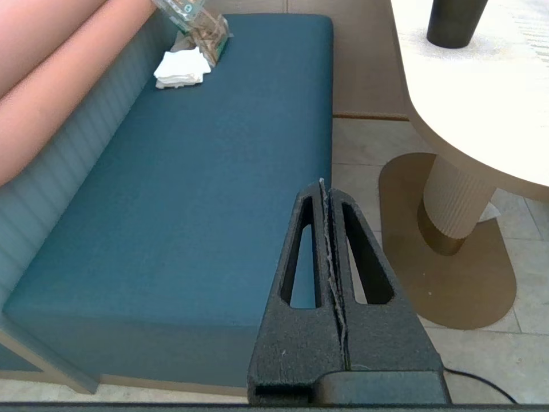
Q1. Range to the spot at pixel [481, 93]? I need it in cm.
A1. Its depth is about 40.0 centimetres.

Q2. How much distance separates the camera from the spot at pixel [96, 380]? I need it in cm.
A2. 82.1 centimetres from the camera.

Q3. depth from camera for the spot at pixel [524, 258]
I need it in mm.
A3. It's roughly 1042 millimetres from the lens.

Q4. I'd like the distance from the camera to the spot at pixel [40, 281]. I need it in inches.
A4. About 22.5 inches from the camera.

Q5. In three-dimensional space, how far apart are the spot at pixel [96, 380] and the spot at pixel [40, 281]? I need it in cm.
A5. approx 36.7 centimetres

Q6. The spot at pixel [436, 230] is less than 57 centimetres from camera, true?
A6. Nope.

